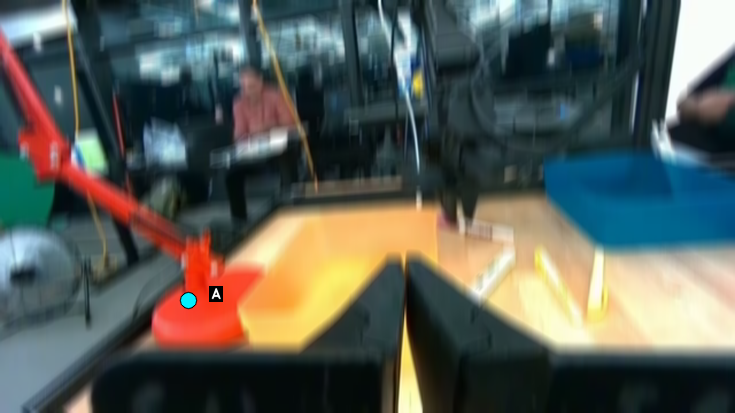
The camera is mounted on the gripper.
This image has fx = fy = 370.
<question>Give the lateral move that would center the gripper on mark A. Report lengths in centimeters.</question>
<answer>Left: 23.0 cm.</answer>
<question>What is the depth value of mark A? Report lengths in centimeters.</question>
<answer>Approx. 44.5 cm.</answer>
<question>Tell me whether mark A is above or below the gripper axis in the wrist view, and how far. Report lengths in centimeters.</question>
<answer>Down: 19.7 cm.</answer>
